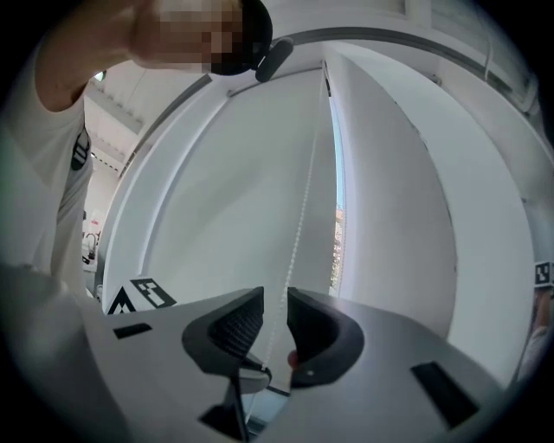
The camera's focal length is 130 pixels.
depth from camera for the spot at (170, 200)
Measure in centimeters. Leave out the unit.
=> 51.1
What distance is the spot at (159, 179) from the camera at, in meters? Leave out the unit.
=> 0.531
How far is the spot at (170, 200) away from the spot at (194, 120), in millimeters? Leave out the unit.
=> 583
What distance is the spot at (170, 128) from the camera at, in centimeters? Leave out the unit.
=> 51.7
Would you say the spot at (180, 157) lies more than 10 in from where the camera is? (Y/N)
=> Y
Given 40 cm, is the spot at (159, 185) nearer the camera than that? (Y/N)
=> N
